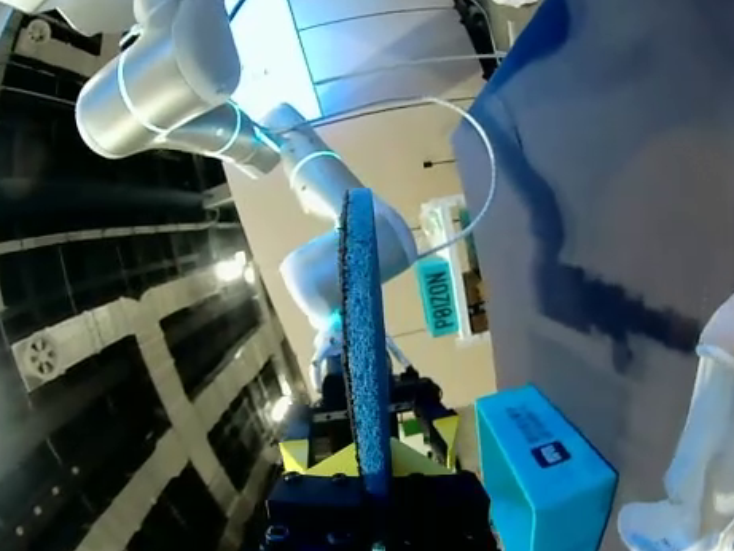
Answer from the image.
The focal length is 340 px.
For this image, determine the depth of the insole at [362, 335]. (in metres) 0.073
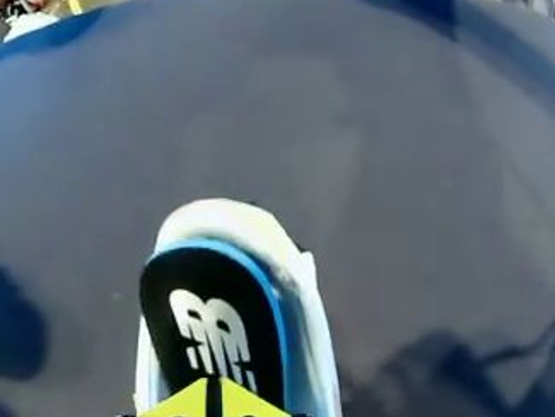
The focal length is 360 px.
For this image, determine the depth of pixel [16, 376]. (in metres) 0.210
